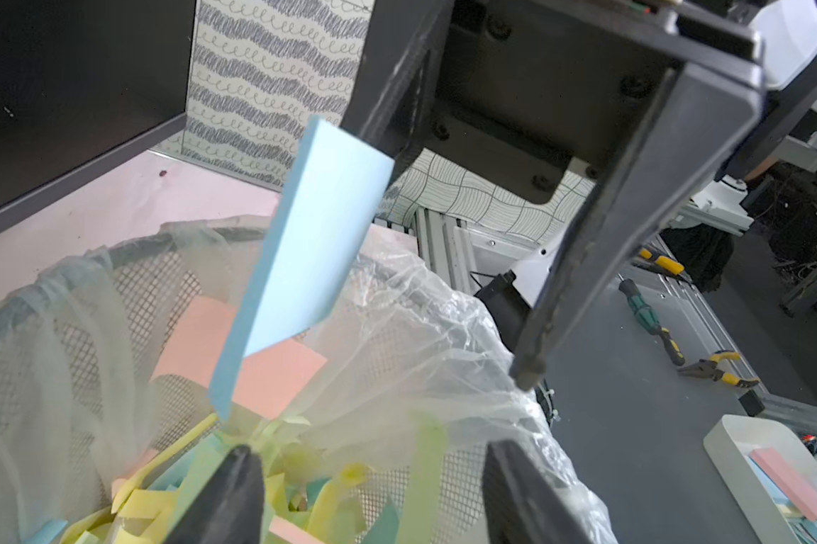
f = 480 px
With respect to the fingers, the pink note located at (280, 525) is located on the left.
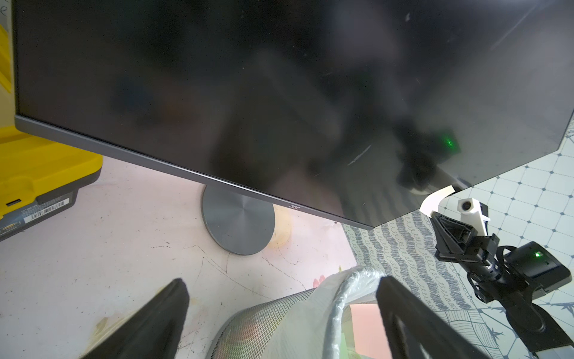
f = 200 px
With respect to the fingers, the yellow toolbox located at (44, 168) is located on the left.
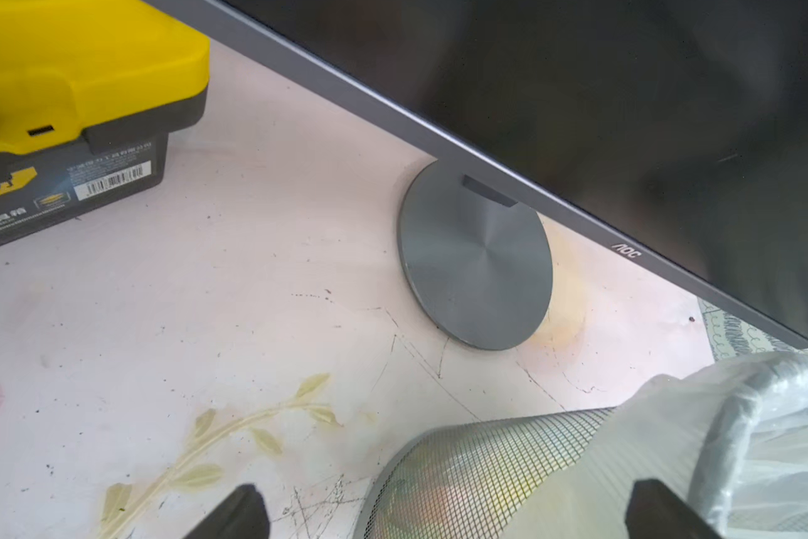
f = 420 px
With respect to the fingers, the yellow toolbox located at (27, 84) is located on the left.
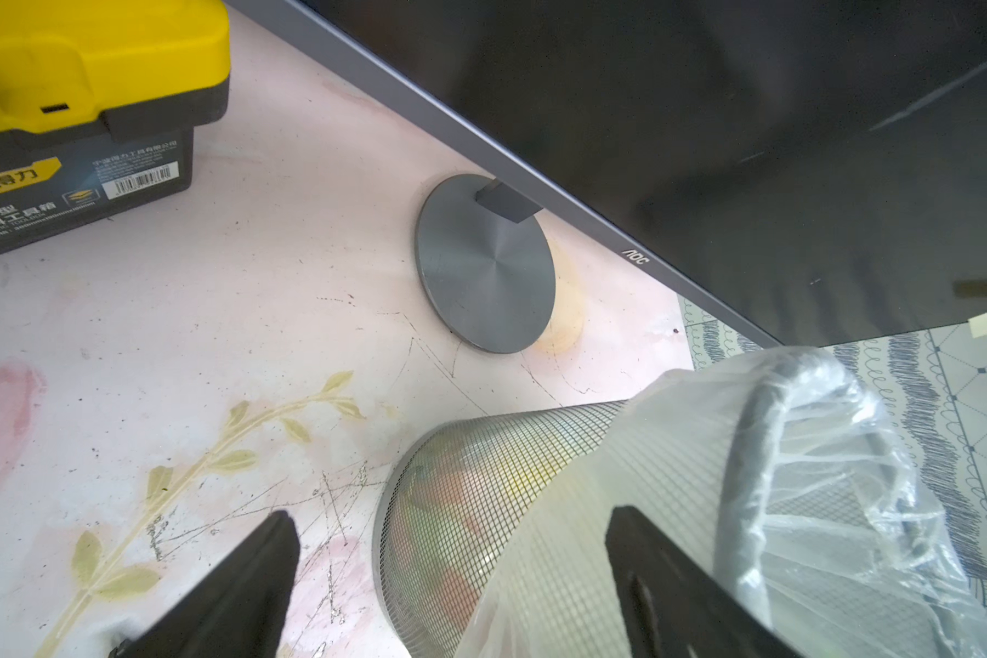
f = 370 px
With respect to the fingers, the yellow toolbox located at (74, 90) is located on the left.
